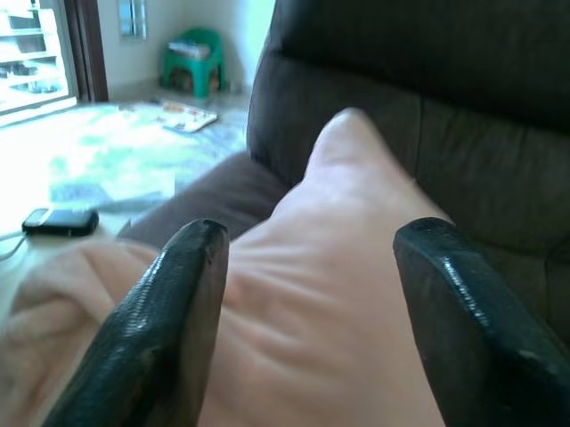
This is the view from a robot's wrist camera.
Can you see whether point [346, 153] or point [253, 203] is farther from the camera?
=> Point [253, 203].
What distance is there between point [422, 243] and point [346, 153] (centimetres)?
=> ~26.5 cm.
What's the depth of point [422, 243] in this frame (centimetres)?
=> ~8.4 cm.
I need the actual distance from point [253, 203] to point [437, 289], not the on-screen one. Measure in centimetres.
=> ~46.6 cm.
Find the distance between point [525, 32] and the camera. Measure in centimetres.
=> ~48.1 cm.
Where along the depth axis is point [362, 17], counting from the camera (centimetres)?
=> ~52.4 cm.
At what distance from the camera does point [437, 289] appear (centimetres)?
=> ~7.3 cm.
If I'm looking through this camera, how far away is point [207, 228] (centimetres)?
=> ~8.9 cm.
